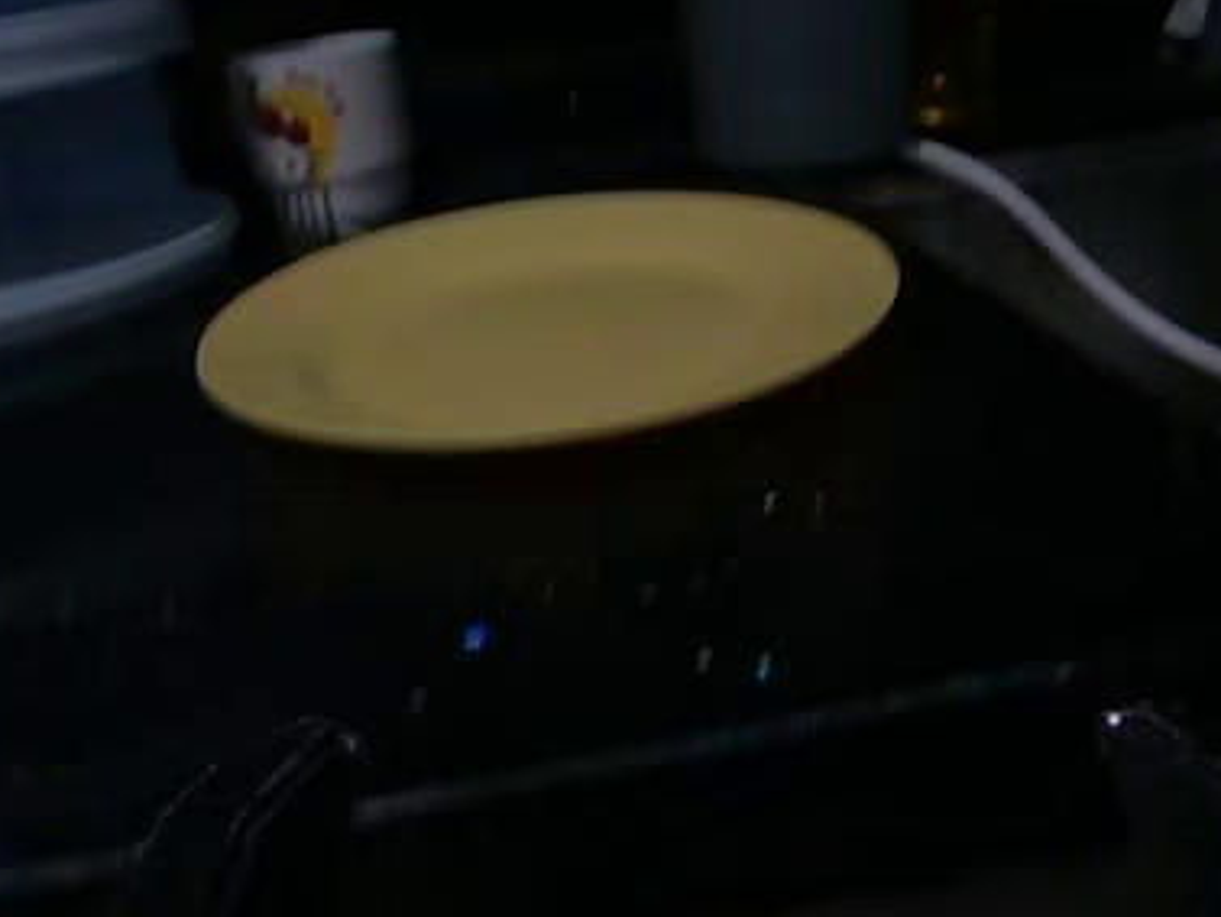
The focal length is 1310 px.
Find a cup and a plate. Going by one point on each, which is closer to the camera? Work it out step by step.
Cup: at (315, 102), depth ≈ 59.2 cm
Plate: at (604, 312), depth ≈ 45.0 cm
Comparison: 45.0 < 59.2
Closer: plate
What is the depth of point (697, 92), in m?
0.631
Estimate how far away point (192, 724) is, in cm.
24.6
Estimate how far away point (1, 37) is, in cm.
48.0
